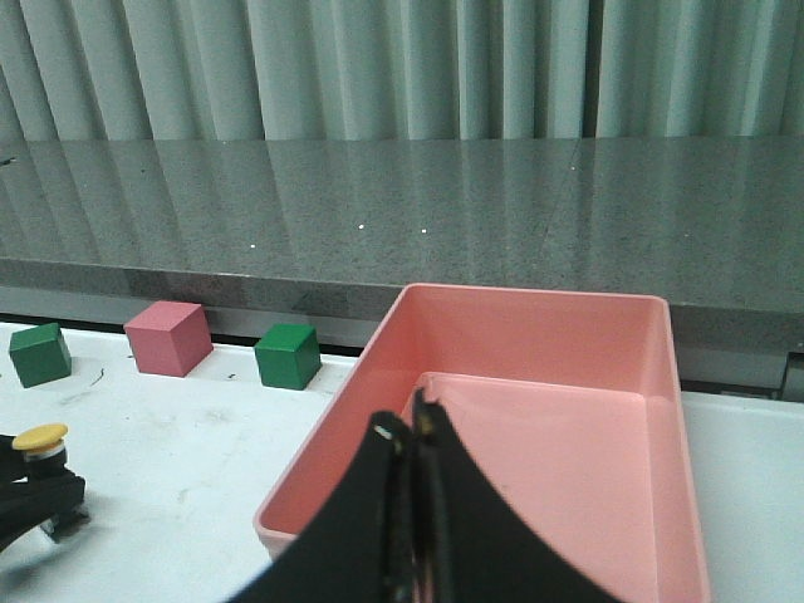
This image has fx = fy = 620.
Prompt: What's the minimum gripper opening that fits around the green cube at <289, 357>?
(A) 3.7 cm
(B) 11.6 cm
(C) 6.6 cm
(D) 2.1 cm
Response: (C)

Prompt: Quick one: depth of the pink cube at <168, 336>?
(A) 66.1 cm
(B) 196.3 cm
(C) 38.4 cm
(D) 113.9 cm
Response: (A)

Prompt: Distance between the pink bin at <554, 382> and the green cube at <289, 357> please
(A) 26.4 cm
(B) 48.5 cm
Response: (A)

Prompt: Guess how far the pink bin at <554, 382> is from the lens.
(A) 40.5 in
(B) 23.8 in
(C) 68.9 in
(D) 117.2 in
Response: (B)

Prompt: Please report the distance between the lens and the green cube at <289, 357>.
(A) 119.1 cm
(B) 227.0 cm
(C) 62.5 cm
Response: (C)

